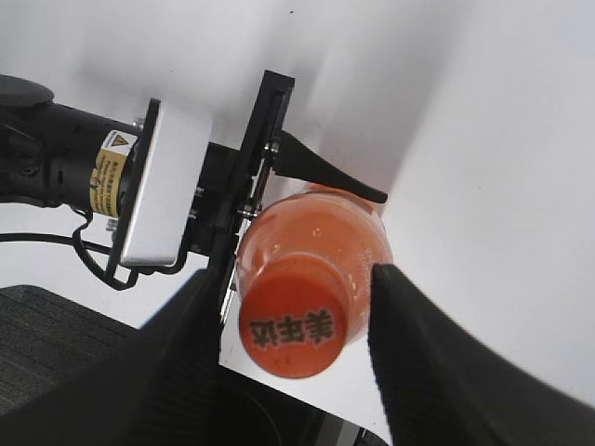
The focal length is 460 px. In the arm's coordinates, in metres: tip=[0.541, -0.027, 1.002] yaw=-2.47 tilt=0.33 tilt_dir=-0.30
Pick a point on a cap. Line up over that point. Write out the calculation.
Cap: pixel (293, 327)
Spot straight below the gripper: (295, 301)
Offset right in the picture ~ 0.001 m
Offset up in the picture ~ -0.006 m
Picture right, in the arm's axes = (cos(yaw), sin(yaw)) = (cos(-2.47), sin(-2.47)) = (-0.783, -0.622)
Picture up, in the arm's axes = (-sin(yaw), cos(yaw)) = (0.622, -0.783)
Move = offset right * picture right + offset up * picture up = 0.001 * (-0.783, -0.622) + (-0.006) * (0.622, -0.783) = (-0.005, 0.004) m
New position = tip + move = (0.541, -0.027) + (-0.005, 0.004) = (0.536, -0.023) m
Length of the move = sqrt((-0.005)**2 + 0.004**2) = 0.006 m
Lined up before the move (within 0.02 m)? 0.006 < 0.02, so yes
